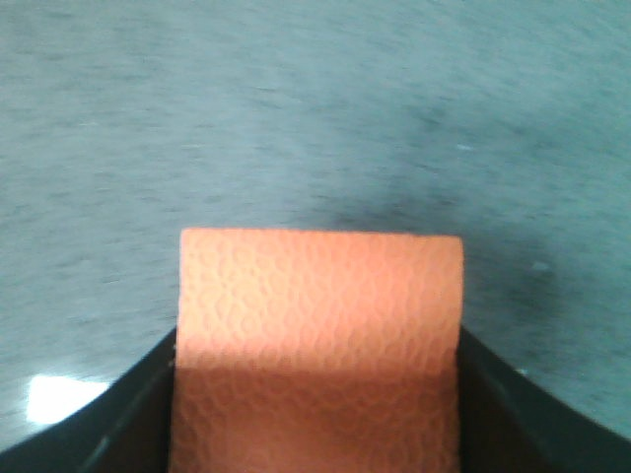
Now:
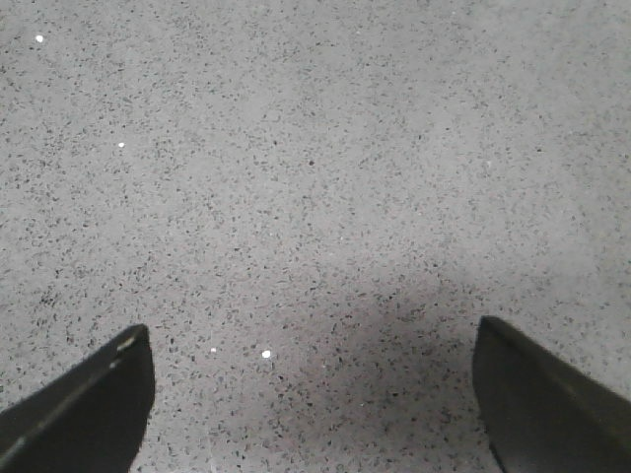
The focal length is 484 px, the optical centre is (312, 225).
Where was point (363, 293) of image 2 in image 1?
out of view
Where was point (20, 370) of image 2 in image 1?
out of view
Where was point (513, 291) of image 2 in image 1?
out of view
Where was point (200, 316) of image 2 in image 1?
out of view
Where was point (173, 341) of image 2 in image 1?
out of view
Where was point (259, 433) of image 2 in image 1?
out of view
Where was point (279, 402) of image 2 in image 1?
out of view
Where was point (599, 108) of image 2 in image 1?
out of view
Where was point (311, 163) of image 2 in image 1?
out of view
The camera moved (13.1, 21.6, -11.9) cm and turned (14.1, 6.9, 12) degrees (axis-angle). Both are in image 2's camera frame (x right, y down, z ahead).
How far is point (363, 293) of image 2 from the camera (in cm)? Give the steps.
Same point in image 1: out of view, so can't triangulate
Estimated depth ≈ 27.6 cm
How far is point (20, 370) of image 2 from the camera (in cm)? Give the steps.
Same point in image 1: out of view, so can't triangulate
Estimated depth ≈ 25.2 cm
